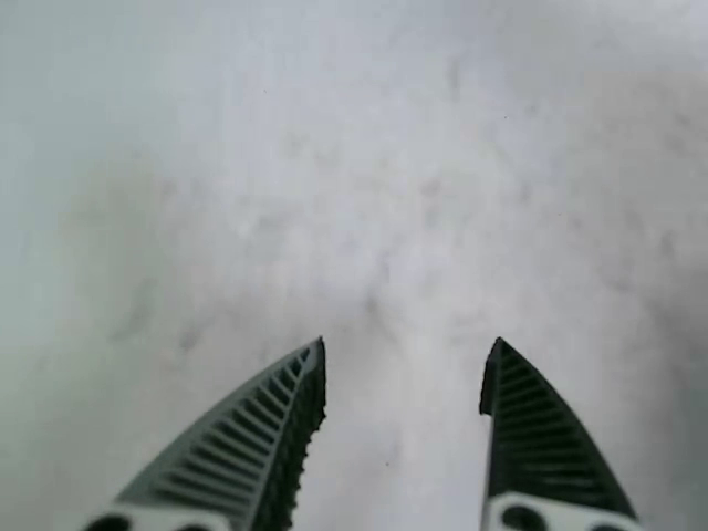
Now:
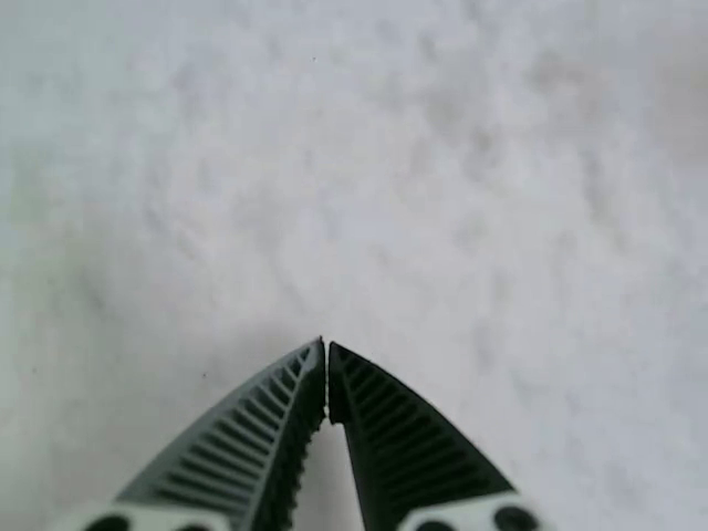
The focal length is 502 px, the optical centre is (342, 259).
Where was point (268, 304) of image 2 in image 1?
[451, 415]
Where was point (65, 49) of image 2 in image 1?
[327, 127]
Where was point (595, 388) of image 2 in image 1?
out of view
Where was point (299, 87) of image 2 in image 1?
[529, 235]
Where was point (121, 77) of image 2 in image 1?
[371, 171]
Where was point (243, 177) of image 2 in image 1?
[458, 296]
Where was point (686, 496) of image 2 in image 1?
out of view
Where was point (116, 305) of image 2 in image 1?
hidden
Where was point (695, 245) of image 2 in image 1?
out of view
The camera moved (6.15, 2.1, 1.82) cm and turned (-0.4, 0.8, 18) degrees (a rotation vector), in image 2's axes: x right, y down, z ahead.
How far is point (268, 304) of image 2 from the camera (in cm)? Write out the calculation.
In image 1: (451, 415)
Lens distortion: small
Corrected for the turn = (451, 415) rotated by (0.4, -0.8, -18) degrees = (486, 371)
Shift in x = 486 - 268 = 218 px
Pixels from centre = 486 - 342 = 144 px
Depth = (focal length × move right - pixels from centre × move ahead) / shift = (502 × 6.15 - 144 × 1.82) / 218 = (3087.3 - 262.08) / 218 = 2825.22 / 218 = 13.0 cm
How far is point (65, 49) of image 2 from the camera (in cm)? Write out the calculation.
In image 1: (327, 127)
Lens distortion: small
Corrected for the turn = (327, 127) rotated by (0.4, -0.8, -18) degrees = (279, 135)
Shift in x = 279 - 65 = 214 px
Pixels from centre = 279 - 342 = -63 px
Depth = (focal length × move right - pixels from centre × move ahead) / shift = (502 × 6.15 - (-63) × 1.82) / 214 = (3087.3 - (-114.66)) / 214 = 3201.96 / 214 = 15.0 cm
